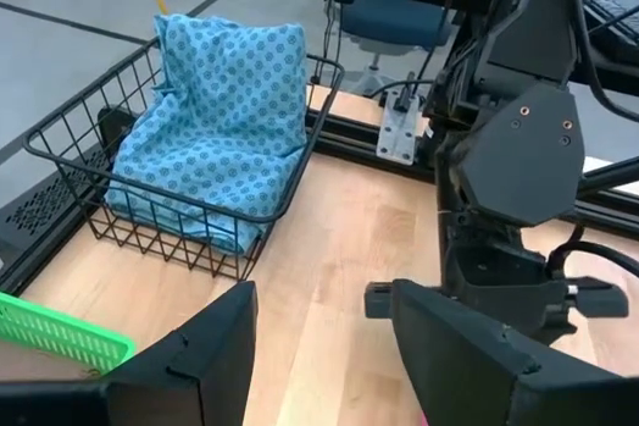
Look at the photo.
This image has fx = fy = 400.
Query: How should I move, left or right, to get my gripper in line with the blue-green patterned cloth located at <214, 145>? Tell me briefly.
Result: Confirmed: left.
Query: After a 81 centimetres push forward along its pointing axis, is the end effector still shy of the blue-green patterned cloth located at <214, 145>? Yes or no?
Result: No
